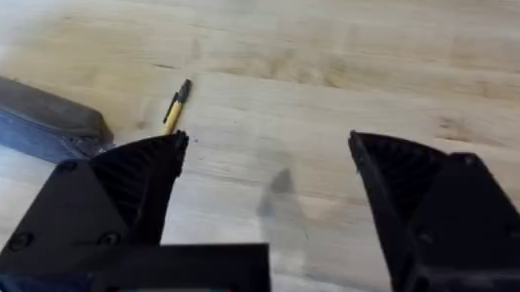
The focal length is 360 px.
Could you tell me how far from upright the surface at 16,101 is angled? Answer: Roughly 30 degrees
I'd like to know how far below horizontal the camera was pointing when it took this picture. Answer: Roughly 77 degrees
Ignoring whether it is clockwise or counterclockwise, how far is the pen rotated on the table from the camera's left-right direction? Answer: Roughly 69 degrees
